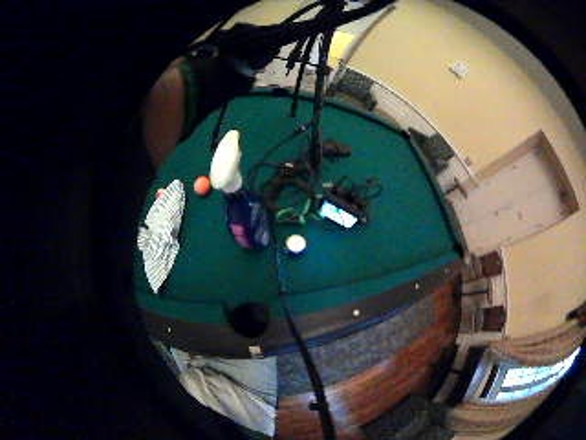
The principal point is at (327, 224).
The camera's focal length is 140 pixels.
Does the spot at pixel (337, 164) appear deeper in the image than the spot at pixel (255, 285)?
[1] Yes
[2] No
[1] Yes

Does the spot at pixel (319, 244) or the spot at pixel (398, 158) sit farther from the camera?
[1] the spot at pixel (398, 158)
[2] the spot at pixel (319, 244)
[1] the spot at pixel (398, 158)

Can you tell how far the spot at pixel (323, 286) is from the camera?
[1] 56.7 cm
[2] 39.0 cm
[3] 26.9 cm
[2] 39.0 cm

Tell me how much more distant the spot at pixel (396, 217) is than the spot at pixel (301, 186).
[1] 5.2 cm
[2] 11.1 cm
[2] 11.1 cm

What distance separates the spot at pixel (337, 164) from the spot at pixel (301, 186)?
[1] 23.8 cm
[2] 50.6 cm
[1] 23.8 cm

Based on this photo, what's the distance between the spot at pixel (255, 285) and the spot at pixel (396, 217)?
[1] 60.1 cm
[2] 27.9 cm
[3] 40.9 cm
[1] 60.1 cm

